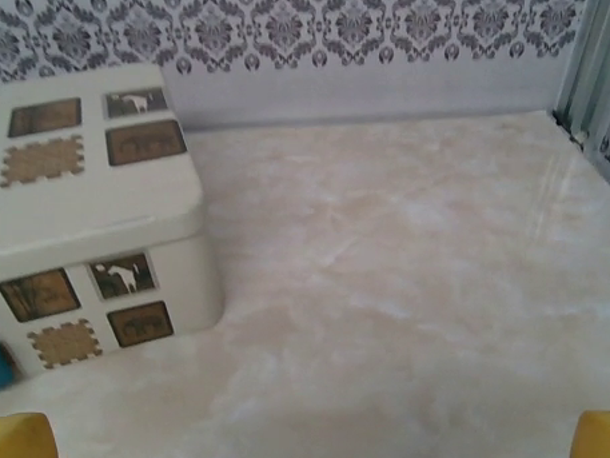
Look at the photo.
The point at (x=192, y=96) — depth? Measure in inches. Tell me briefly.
The estimated depth of the point at (x=192, y=96) from the camera is 19.0in.
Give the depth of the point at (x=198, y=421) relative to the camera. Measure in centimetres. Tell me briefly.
The point at (x=198, y=421) appears at a camera distance of 24.6cm.
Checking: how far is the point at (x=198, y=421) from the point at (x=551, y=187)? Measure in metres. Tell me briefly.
The estimated distance from the point at (x=551, y=187) to the point at (x=198, y=421) is 0.294m.
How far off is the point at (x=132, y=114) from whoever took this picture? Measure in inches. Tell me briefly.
In this image, the depth of the point at (x=132, y=114) is roughly 11.9in.
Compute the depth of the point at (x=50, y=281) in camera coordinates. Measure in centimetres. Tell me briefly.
Measured from the camera, the point at (x=50, y=281) is 23.6cm away.
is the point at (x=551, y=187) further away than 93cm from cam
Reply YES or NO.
NO
